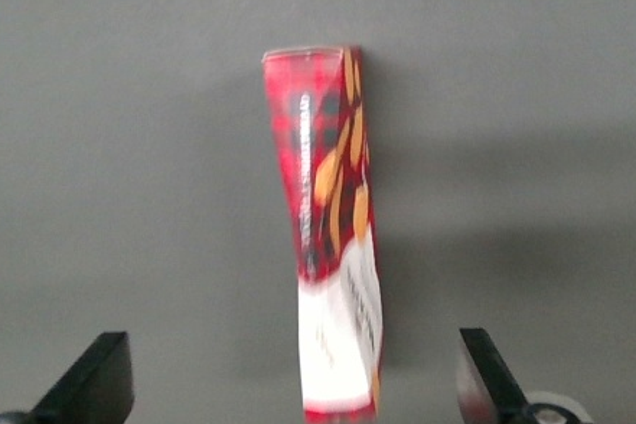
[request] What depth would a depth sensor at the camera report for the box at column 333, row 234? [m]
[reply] 0.293
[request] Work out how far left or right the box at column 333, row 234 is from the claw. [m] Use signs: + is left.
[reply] -0.014
